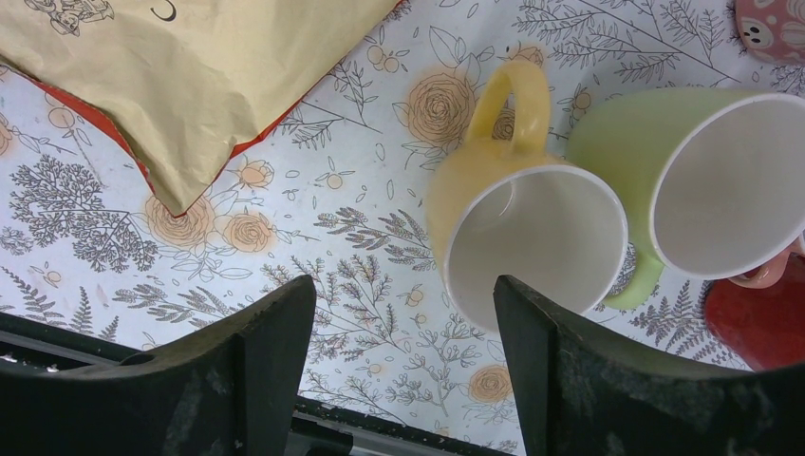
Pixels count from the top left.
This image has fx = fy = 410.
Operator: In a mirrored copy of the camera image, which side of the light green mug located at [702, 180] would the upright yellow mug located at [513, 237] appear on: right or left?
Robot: right
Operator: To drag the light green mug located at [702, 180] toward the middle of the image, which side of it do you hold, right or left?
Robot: left
